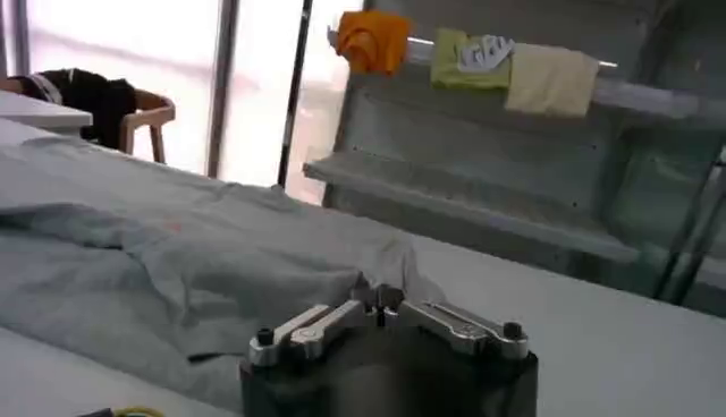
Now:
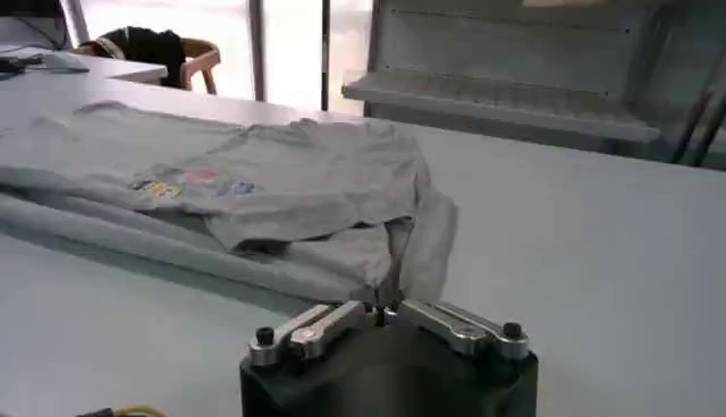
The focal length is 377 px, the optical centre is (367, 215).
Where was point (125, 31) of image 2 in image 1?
[70, 72]
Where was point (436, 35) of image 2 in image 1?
[407, 125]
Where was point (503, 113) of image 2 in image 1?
[476, 214]
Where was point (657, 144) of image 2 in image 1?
[636, 265]
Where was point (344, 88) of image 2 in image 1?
[306, 166]
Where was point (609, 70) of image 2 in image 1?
[577, 182]
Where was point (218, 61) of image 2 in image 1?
[171, 118]
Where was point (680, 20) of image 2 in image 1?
[646, 145]
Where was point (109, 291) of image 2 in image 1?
out of view
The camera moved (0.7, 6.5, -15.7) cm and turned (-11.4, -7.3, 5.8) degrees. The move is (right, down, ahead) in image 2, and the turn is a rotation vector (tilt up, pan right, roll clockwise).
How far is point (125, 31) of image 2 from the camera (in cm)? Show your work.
Same point in image 1: (70, 72)
Lens distortion: small
With the camera's turn undone = (70, 72) rotated by (11.4, 7.3, -5.8) degrees = (103, 26)
Shift in x = 103 - 125 = -22 px
Pixels from centre = 103 - 367 = -264 px
Depth = (focal length * move right - pixels from centre * move ahead) / shift = (377 * 0.7 - (-264) * (-15.7)) / (-22) = (263.9 - 4144.8) / (-22) = -3880.9 / (-22) = 176.4 cm
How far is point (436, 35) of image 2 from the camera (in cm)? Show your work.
Same point in image 1: (407, 125)
Lens distortion: small
With the camera's turn undone = (407, 125) rotated by (11.4, 7.3, -5.8) degrees = (447, 31)
Shift in x = 447 - 436 = 11 px
Pixels from centre = 447 - 367 = 80 px
Depth = (focal length * move right - pixels from centre * move ahead) / shift = (377 * 0.7 - 80 * (-15.7)) / 11 = (263.9 - (-1256)) / 11 = 1519.9 / 11 = 138.2 cm
